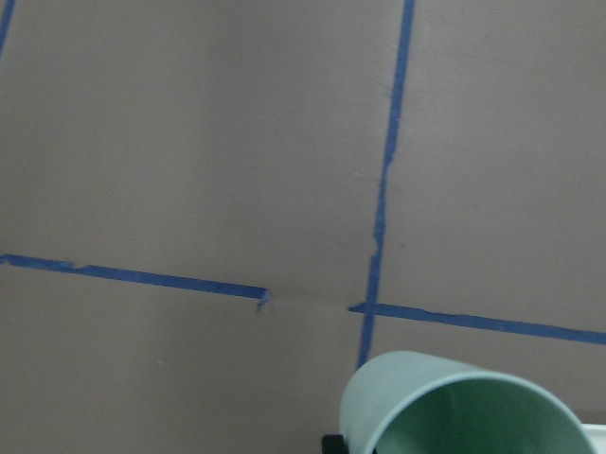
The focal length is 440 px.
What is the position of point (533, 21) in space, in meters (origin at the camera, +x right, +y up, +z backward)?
(0.217, 0.194, -0.413)

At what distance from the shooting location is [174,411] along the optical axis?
37.0cm

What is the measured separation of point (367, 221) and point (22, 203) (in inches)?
12.55

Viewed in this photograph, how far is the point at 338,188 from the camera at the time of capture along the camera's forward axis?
0.395 metres

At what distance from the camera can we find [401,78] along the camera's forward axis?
0.409 m

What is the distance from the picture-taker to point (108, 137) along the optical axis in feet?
1.350

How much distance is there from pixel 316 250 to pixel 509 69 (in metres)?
0.246

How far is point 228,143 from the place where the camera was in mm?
406

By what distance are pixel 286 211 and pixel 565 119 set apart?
0.874 ft

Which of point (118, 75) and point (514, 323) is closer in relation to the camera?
point (514, 323)

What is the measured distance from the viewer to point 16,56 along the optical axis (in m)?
0.429

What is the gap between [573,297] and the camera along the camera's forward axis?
37.2 centimetres

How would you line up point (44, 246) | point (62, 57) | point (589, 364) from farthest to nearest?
point (62, 57) > point (44, 246) > point (589, 364)

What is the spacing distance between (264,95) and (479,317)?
27.7 cm

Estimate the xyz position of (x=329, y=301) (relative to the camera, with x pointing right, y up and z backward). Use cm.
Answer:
(2.2, -6.6, -37.9)

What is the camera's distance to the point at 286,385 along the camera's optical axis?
370mm

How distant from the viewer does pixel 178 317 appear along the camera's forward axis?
15.05 inches

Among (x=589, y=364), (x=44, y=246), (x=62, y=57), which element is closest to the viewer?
(x=589, y=364)

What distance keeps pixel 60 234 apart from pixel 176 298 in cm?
12.5

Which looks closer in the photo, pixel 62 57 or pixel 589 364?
pixel 589 364

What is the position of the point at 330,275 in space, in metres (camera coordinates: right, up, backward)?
(0.023, -0.044, -0.383)

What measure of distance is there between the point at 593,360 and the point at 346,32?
1.192 ft
